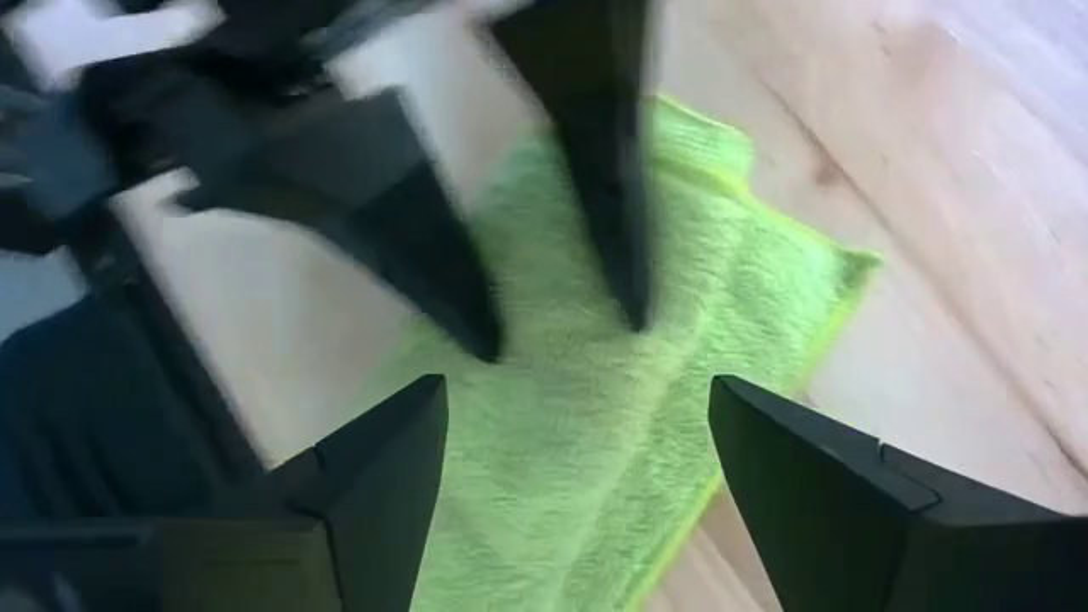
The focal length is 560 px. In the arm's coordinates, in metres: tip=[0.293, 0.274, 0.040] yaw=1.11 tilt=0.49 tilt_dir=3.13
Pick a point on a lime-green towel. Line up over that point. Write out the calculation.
Lime-green towel: pixel (631, 425)
Going straight down, the gripper lands at: (620, 385)
Offset right in the image ≈ 0.003 m
Offset up in the image ≈ -0.012 m
Image right, in the arm's axes = (cos(yaw), sin(yaw)) = (cos(1.11), sin(1.11)) = (0.445, 0.896)
Image up, in the arm's axes = (-sin(yaw), cos(yaw)) = (-0.896, 0.445)
Move = offset right × image right + offset up × image up = 0.003 × (0.445, 0.896) + (-0.012) × (-0.896, 0.445) = (0.012, -0.003) m
Target = tip + move = (0.293, 0.274) + (0.012, -0.003) = (0.305, 0.271) m
Distance to move = √(0.012² + (-0.003)²) = 0.012 m
Lined up before the move (within 0.02 m)? 0.012 < 0.02, so yes
